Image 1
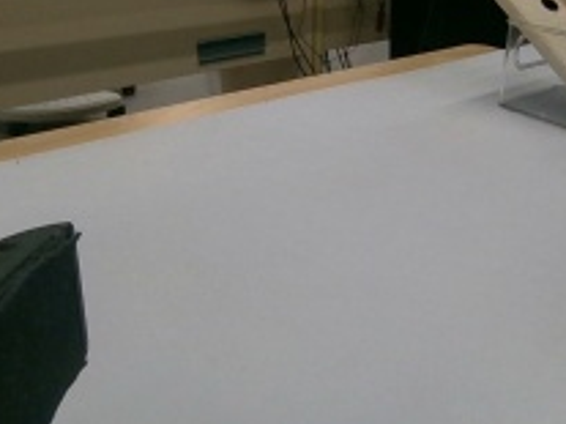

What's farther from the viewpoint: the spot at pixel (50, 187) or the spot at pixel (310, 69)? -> the spot at pixel (310, 69)
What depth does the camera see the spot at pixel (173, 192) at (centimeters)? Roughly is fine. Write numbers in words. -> thirty-eight centimetres
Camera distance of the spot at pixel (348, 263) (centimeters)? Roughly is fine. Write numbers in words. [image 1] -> thirty centimetres
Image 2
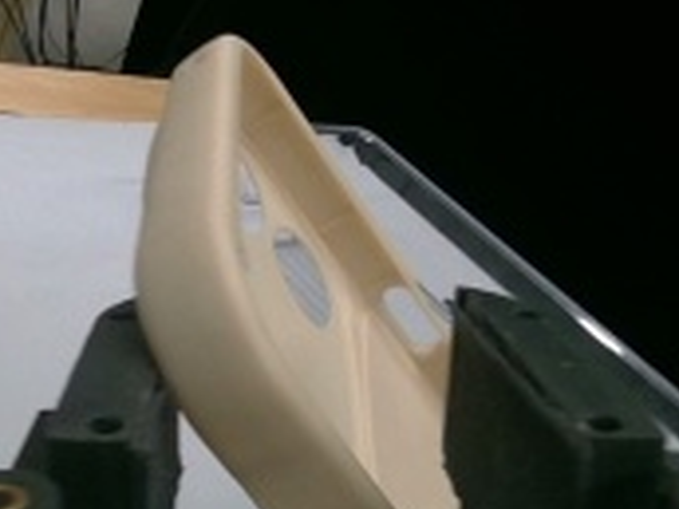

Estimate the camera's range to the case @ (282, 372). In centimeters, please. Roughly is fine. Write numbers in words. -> nine centimetres
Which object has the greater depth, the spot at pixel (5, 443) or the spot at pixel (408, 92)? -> the spot at pixel (408, 92)
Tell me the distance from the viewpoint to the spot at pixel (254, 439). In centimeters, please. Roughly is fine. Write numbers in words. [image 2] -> nine centimetres
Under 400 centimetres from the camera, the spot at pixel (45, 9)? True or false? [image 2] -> true
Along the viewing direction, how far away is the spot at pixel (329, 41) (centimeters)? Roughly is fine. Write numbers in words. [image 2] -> one hundred thirty-nine centimetres
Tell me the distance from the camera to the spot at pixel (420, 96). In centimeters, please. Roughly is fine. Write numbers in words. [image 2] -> one hundred thirty-one centimetres
